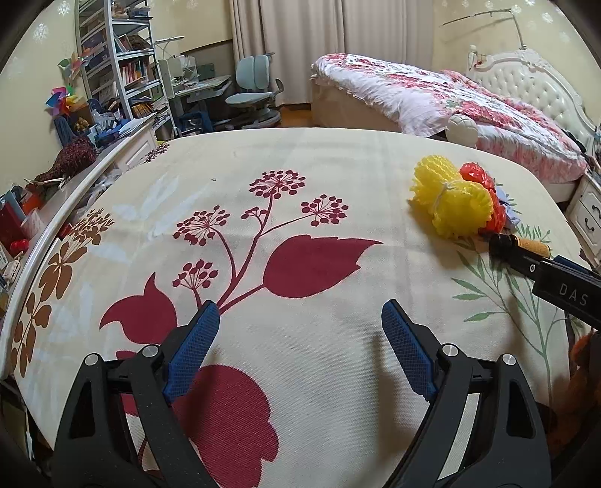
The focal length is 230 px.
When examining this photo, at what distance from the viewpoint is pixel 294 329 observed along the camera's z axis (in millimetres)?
125

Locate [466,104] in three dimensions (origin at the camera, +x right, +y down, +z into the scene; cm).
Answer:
(52.3, -43.9, 49.8)

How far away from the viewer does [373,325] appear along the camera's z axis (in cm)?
12.2

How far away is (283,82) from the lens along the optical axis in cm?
217.3

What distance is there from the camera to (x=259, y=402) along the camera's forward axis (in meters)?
0.10

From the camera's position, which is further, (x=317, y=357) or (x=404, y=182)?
(x=404, y=182)

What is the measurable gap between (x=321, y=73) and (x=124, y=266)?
1764 mm

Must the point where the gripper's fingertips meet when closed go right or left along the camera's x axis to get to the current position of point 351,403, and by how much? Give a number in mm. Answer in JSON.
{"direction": "right", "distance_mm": 25}

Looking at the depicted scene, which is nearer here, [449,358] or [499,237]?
[449,358]

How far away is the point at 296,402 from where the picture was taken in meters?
0.10

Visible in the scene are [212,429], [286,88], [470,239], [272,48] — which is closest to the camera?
[212,429]

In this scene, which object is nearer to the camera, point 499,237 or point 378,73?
point 499,237

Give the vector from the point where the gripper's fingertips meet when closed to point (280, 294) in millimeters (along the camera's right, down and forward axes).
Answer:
(-13, -3, 11)

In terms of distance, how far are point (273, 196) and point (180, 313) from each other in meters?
0.13

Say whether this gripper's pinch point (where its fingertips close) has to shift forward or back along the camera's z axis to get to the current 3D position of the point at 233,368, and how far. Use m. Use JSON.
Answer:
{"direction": "back", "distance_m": 0.021}

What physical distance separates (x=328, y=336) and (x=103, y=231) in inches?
10.73

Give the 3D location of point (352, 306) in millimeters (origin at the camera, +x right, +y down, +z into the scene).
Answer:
(30, 38, 132)

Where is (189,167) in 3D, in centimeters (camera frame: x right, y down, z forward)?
(-15.0, -10.1, 27.6)

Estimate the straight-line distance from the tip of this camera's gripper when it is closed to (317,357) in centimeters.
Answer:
3.3

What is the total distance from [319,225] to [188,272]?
10.7cm

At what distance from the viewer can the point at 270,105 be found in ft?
7.73

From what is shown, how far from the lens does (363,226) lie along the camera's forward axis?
6.92 inches

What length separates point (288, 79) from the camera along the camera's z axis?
2.15 meters

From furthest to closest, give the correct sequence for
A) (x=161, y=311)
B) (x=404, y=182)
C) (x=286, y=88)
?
(x=286, y=88) > (x=404, y=182) > (x=161, y=311)

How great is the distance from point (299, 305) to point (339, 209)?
92 mm

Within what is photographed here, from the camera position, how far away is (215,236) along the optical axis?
180mm

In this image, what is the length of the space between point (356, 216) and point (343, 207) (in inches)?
0.63
